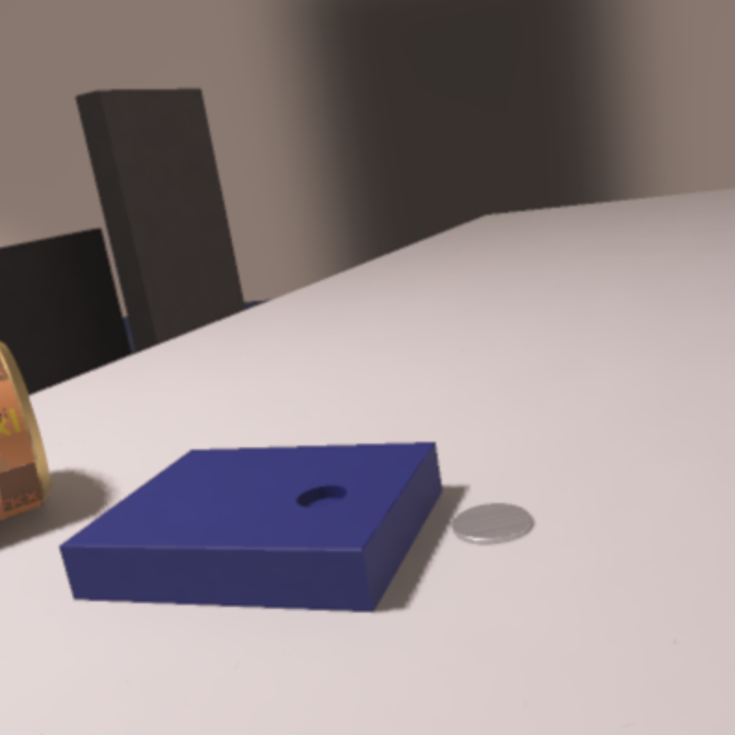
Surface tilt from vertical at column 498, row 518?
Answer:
90 deg
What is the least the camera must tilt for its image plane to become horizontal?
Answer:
76 deg
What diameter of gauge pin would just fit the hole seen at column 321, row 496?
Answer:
17 mm
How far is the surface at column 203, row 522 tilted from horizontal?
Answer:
0 deg
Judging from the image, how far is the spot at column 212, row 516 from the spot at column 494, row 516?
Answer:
91 mm
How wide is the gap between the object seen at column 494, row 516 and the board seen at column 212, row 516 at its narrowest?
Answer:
11 mm
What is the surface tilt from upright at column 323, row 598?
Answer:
0 deg
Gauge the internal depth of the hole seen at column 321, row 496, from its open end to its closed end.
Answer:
5 mm
